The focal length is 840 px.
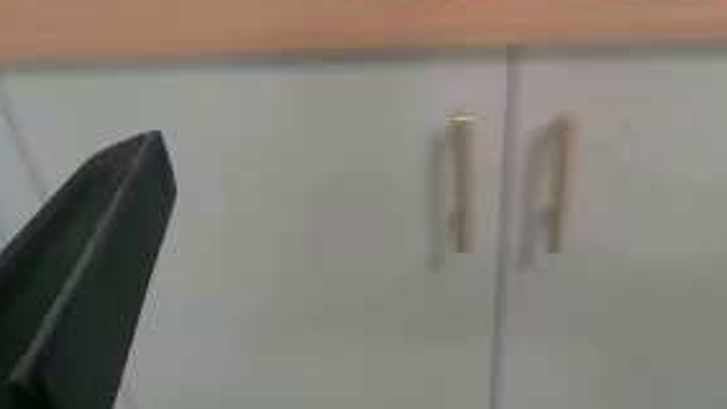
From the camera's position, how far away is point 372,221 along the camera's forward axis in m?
0.71

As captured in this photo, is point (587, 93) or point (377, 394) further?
point (377, 394)

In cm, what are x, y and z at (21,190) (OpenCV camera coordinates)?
(-26.8, -1.2, 67.3)

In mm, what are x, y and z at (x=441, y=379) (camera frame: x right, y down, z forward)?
(82, 181, 863)

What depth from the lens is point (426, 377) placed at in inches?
33.85

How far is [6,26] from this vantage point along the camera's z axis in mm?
584

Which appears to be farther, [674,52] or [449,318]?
[449,318]

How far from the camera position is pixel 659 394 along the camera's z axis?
86.7 centimetres

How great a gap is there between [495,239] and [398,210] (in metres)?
0.09

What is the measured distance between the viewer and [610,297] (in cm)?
76.4

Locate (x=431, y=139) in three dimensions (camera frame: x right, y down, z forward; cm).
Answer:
(5.3, -5.1, 64.1)

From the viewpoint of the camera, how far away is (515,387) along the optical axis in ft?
2.84

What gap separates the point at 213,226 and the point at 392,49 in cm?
23.3

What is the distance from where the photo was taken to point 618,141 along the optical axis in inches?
25.16

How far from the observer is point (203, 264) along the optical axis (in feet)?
2.45

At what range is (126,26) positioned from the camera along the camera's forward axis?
0.58 m

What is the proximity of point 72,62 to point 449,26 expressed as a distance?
0.858ft

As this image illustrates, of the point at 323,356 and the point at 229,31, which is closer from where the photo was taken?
the point at 229,31

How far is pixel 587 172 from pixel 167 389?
48.9 centimetres

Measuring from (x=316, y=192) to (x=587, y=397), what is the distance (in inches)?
15.60

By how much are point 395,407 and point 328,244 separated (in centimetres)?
26.0
